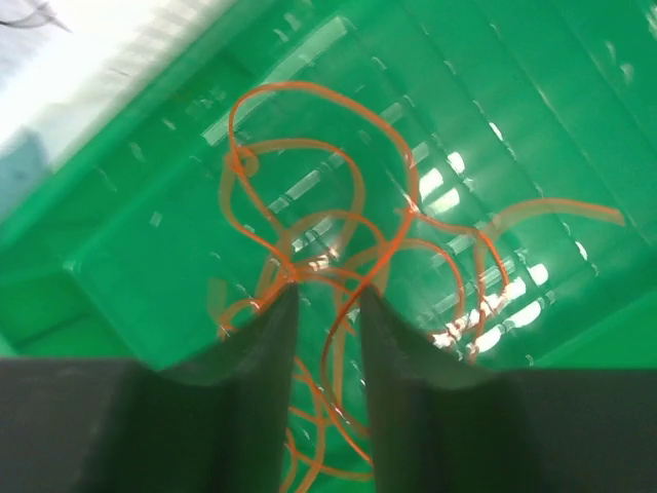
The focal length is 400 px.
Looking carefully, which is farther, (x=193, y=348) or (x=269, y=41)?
(x=193, y=348)

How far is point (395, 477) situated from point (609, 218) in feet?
0.63

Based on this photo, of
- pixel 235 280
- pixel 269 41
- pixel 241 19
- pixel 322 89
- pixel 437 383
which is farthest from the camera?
pixel 235 280

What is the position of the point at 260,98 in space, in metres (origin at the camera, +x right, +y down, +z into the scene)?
(-0.038, -0.085, 0.220)

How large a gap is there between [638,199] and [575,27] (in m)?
0.09

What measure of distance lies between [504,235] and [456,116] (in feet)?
0.23

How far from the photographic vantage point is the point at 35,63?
0.755 ft

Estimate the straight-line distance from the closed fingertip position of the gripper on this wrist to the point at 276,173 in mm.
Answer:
104

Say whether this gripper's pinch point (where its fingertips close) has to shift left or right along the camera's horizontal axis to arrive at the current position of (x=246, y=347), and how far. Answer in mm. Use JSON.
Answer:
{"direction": "left", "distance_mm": 17}

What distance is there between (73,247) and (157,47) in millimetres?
126

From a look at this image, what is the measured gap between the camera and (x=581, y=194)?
0.21 meters

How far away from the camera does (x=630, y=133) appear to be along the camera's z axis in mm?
200

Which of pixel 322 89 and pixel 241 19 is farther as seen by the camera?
pixel 322 89

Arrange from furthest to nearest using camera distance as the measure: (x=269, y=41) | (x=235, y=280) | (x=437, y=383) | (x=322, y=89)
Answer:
(x=235, y=280)
(x=322, y=89)
(x=269, y=41)
(x=437, y=383)

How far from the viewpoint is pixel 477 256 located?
0.22 metres

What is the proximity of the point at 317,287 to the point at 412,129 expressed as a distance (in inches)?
4.01

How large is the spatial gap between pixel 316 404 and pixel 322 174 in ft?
0.45

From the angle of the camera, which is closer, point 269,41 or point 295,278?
point 269,41

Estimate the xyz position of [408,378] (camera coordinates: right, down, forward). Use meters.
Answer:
(0.014, 0.023, 0.072)

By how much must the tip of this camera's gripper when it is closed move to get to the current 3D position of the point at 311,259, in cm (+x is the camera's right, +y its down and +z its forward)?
(-0.9, -1.3, 8.3)

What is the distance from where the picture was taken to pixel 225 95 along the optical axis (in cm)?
20.5

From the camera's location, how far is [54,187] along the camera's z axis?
0.19 m

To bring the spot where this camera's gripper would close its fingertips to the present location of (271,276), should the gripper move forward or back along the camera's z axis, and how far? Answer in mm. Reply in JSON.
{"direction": "forward", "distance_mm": 88}

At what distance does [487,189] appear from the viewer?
0.702 feet

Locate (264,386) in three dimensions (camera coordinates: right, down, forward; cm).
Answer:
(-1.5, 3.0, 8.9)

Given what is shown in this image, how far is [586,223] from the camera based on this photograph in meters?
0.21

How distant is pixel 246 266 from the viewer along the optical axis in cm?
23.8
